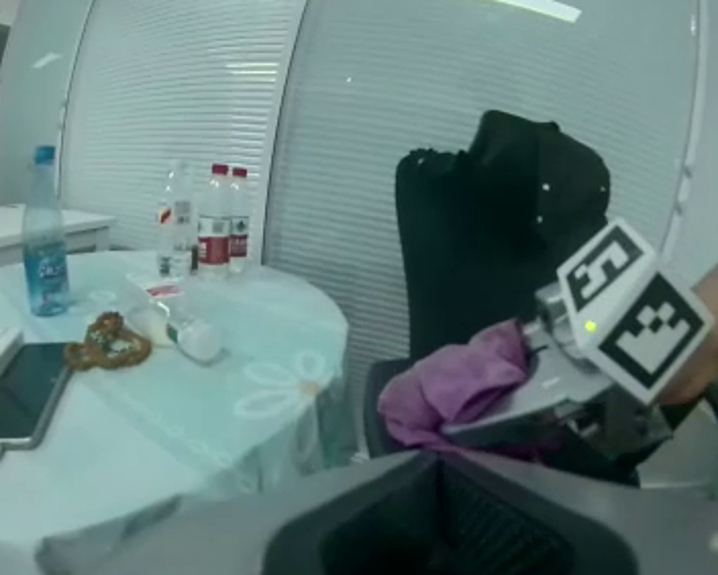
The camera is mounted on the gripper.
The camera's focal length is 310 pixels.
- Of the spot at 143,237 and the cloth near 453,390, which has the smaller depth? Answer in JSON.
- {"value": "cloth near 453,390"}
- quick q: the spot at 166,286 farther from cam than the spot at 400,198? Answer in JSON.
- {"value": false}
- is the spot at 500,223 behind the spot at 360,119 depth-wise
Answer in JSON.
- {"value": false}
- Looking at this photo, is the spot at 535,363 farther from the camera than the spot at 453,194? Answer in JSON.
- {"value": false}
